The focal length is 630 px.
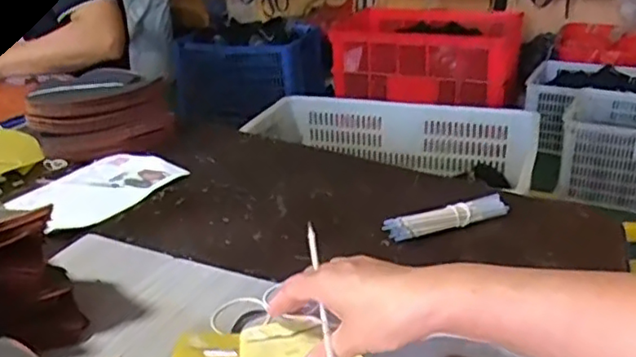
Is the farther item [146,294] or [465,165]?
[465,165]

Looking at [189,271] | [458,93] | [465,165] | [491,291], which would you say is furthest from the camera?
[458,93]

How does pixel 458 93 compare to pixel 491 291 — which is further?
pixel 458 93

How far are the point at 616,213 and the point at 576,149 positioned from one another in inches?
11.27

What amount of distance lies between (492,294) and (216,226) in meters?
0.398

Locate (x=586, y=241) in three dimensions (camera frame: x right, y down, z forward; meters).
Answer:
(0.272, 0.064, 0.636)

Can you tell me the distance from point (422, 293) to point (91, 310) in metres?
0.312

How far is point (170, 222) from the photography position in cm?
71.5

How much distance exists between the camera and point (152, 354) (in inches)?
19.58

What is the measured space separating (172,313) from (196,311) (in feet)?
0.069

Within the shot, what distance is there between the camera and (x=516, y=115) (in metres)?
1.400

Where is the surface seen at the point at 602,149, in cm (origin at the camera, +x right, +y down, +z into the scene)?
(102.2, -10.4, 225.5)

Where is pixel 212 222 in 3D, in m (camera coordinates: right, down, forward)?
(-0.121, 0.050, 0.718)

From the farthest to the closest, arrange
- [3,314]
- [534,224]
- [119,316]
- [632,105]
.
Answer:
[632,105], [534,224], [119,316], [3,314]

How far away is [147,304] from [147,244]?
111mm

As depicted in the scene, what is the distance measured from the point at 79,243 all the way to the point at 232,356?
266mm

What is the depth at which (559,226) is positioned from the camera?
65.9cm

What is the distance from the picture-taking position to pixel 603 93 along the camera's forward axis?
264.1 centimetres

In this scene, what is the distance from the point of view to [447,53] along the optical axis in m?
2.745

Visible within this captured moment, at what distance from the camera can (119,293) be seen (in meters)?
0.581

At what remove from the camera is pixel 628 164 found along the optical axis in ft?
7.347

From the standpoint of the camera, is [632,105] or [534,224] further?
[632,105]

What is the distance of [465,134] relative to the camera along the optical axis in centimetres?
146.8
